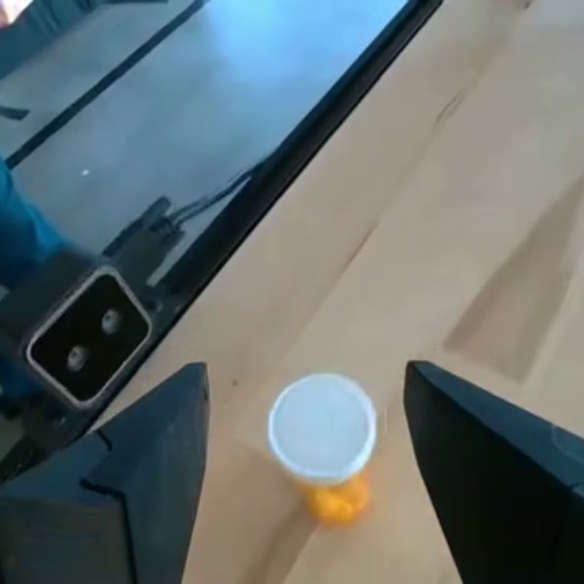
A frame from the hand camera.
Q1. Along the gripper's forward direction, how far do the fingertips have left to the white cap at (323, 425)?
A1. 1.4 centimeters

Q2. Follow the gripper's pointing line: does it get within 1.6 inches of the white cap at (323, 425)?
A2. Yes

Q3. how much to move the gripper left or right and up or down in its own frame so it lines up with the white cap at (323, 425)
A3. 0.4 centimeters to the right, then 2.1 centimeters down

